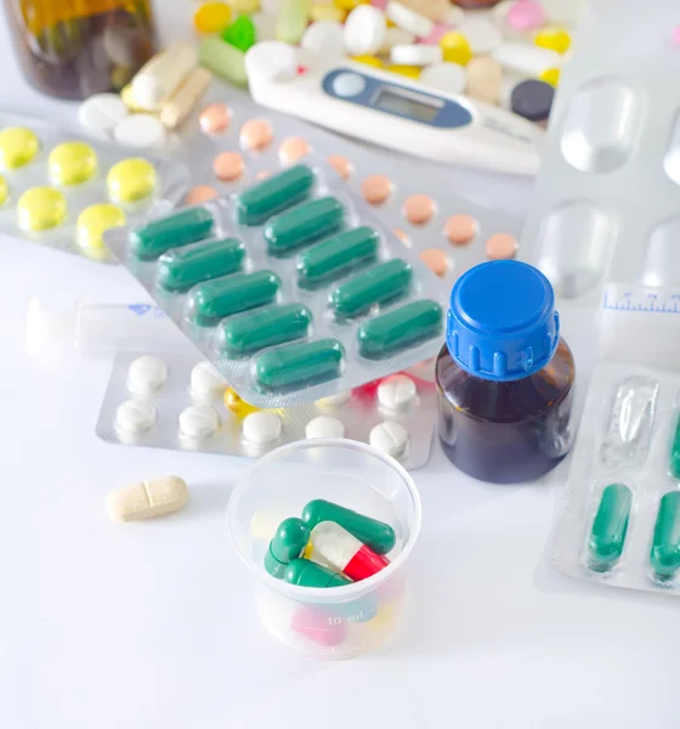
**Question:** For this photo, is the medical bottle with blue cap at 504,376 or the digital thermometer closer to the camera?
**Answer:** the medical bottle with blue cap

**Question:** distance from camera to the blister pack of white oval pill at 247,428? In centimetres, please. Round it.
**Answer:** 40cm

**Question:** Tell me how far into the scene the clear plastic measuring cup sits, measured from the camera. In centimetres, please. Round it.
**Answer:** 39cm

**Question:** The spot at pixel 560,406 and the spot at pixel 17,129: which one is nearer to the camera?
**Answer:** the spot at pixel 560,406

